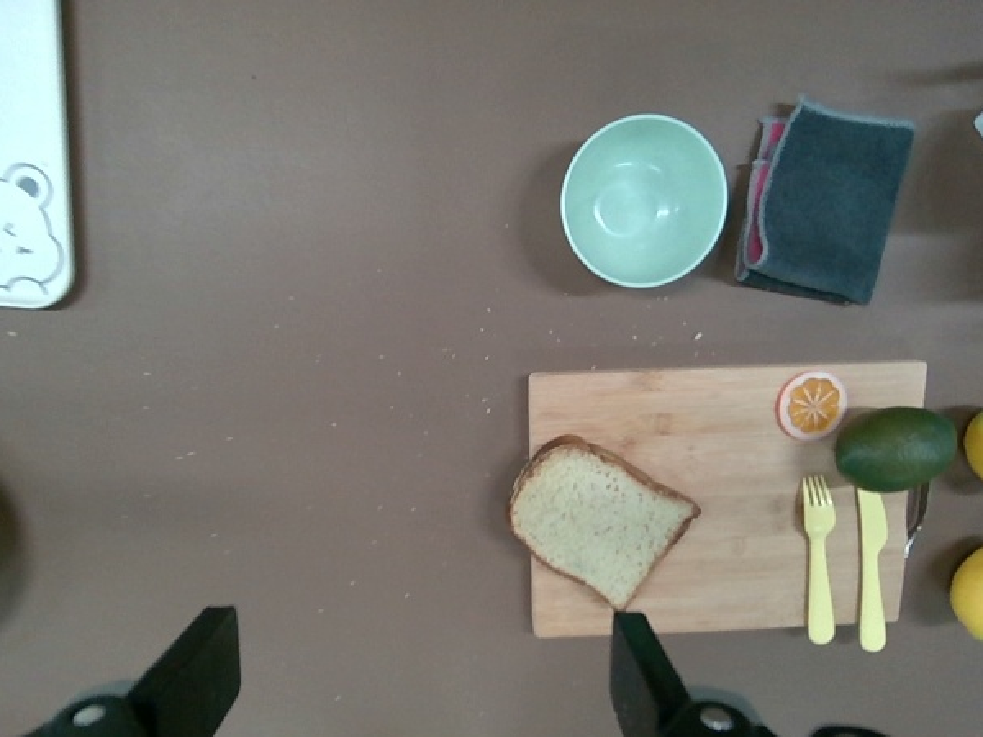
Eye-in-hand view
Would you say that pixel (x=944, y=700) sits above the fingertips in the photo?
No.
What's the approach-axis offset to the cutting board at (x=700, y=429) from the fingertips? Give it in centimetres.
Estimated 36.3 cm.
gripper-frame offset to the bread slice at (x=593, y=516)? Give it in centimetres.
It's 11.5 cm right, 8.2 cm down and 35.4 cm forward in the gripper's frame.
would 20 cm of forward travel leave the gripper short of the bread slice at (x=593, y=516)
Yes.
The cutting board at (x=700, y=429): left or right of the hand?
Right, that's it.
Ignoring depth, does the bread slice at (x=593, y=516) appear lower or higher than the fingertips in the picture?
The bread slice at (x=593, y=516) is higher in the picture.
